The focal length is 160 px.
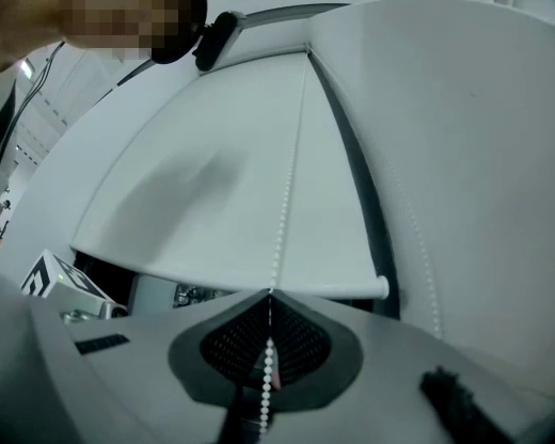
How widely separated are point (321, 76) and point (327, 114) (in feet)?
1.036

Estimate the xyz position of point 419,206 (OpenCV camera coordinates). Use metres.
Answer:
(0.130, -0.012, 0.120)

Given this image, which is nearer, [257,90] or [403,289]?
[403,289]

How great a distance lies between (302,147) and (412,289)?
9.67 inches

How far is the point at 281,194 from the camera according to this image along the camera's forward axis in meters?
0.215

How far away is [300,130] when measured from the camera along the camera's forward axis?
0.895 ft

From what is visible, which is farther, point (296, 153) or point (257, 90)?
point (257, 90)

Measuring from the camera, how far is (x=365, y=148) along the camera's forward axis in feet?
0.768

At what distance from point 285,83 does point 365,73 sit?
0.334m

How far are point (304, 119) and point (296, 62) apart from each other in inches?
23.39

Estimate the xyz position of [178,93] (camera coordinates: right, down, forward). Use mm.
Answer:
(-549, -710, 647)

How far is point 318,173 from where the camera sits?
0.736ft

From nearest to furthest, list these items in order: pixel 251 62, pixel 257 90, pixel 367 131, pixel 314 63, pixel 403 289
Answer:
1. pixel 403 289
2. pixel 367 131
3. pixel 257 90
4. pixel 314 63
5. pixel 251 62

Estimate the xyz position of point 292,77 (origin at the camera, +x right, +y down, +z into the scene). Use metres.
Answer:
(0.058, -0.498, 0.435)

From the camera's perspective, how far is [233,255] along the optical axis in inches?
7.31

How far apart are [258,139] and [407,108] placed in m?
0.238

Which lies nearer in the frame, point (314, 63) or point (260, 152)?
point (260, 152)

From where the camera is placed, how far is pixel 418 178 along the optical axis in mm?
118

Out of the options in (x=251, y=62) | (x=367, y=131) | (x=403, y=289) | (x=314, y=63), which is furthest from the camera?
(x=251, y=62)

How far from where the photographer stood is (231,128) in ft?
1.027

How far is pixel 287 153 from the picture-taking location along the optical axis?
0.820 ft

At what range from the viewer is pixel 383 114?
6.24 inches

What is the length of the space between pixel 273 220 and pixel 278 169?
87mm
